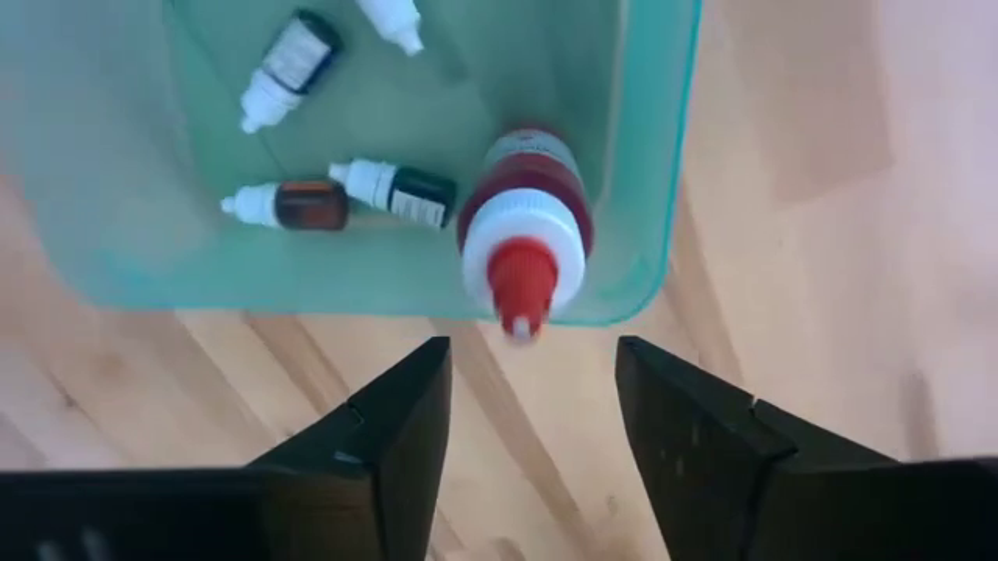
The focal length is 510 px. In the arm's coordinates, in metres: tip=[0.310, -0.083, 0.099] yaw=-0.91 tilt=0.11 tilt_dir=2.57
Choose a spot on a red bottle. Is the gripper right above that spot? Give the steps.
Red bottle: at (546, 223)
Where the gripper would land: (551, 225)
Gap right in the picture: about -0.001 m
Gap up in the picture: about 0.026 m
Picture right, in the arm's axes = (cos(yaw), sin(yaw)) = (cos(-0.91), sin(-0.91)) = (0.614, -0.790)
Picture up, in the arm's axes = (-sin(yaw), cos(yaw)) = (0.790, 0.614)
Move = gap right * picture right + gap up * picture up = -0.001 * (0.614, -0.790) + 0.026 * (0.790, 0.614) = (0.020, 0.017) m
Target = tip + move = (0.310, -0.083) + (0.020, 0.017) = (0.330, -0.066) m
Length of the move = sqrt(0.020^2 + 0.017^2) = 0.026 m
Lined up (within 0.02 m)? 0.026 >= 0.02, so no
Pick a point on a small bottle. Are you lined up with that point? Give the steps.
Small bottle: at (306, 47)
Where the gripper would land: (551, 225)
Gap right in the picture: about -0.083 m
Gap up in the picture: about 0.066 m
Picture right, in the arm's axes = (cos(yaw), sin(yaw)) = (cos(-0.91), sin(-0.91)) = (0.614, -0.790)
Picture up, in the arm's axes = (-sin(yaw), cos(yaw)) = (0.790, 0.614)
Move = gap right * picture right + gap up * picture up = -0.083 * (0.614, -0.790) + 0.066 * (0.790, 0.614) = (0.001, 0.106) m
Target = tip + move = (0.310, -0.083) + (0.001, 0.106) = (0.311, 0.023) m
Length of the move = sqrt(0.001^2 + 0.106^2) = 0.106 m
Lined up (within 0.02 m)? 0.106 >= 0.02, so no
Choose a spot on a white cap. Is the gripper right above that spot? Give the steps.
White cap: at (247, 204)
Where the gripper would land: (551, 225)
Gap right in the picture: about -0.118 m
Gap up in the picture: about 0.009 m
Picture right, in the arm's axes = (cos(yaw), sin(yaw)) = (cos(-0.91), sin(-0.91)) = (0.614, -0.790)
Picture up, in the arm's axes = (-sin(yaw), cos(yaw)) = (0.790, 0.614)
Move = gap right * picture right + gap up * picture up = -0.118 * (0.614, -0.790) + 0.009 * (0.790, 0.614) = (-0.065, 0.099) m
Target = tip + move = (0.310, -0.083) + (-0.065, 0.099) = (0.245, 0.016) m
Length of the move = sqrt((-0.065)^2 + 0.099^2) = 0.118 m
Lined up (within 0.02 m)? 0.118 >= 0.02, so no
